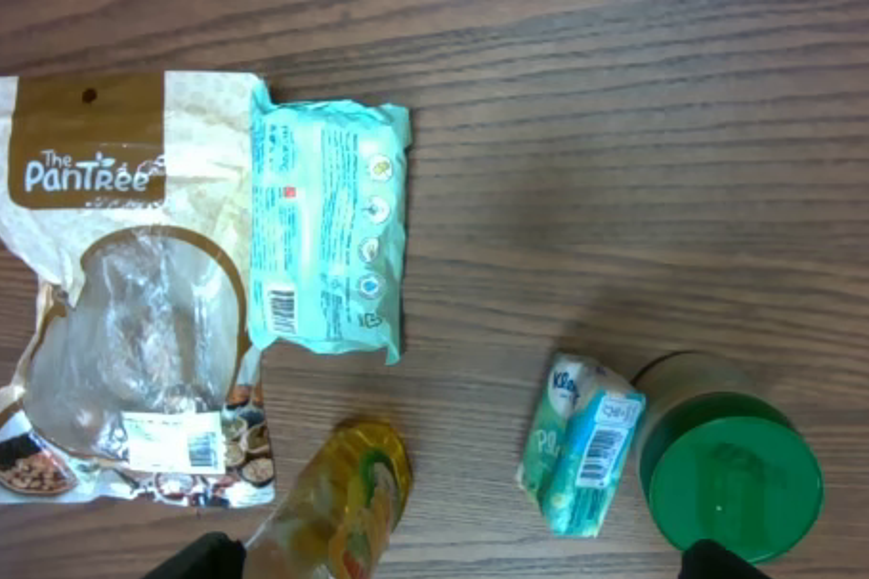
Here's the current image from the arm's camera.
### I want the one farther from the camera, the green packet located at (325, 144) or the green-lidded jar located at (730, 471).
green packet

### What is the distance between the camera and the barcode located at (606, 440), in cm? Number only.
27.3

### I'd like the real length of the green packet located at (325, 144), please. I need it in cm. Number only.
12.2

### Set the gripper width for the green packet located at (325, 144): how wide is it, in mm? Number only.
70

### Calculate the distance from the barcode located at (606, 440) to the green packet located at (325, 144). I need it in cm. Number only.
17.9

